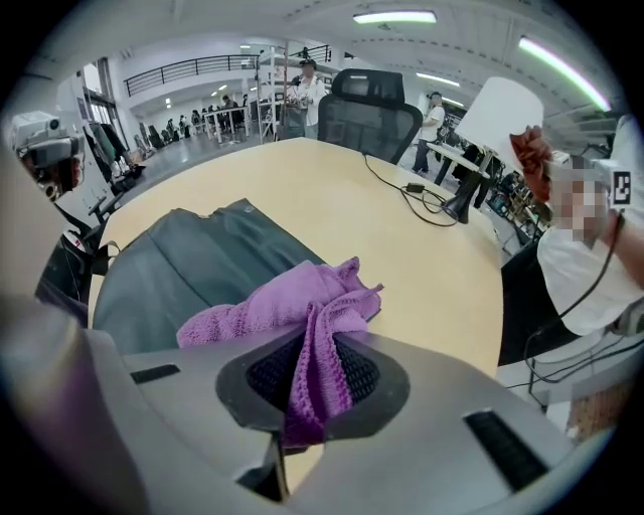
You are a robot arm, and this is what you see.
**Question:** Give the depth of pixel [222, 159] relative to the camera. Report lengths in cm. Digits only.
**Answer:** 50.4

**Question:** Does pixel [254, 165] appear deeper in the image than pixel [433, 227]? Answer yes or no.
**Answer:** Yes

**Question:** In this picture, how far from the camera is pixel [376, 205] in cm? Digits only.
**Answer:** 32.7

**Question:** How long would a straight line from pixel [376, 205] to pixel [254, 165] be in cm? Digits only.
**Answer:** 41.4

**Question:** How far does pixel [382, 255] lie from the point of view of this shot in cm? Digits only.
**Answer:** 23.5

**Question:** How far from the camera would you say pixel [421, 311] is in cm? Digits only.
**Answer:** 17.9

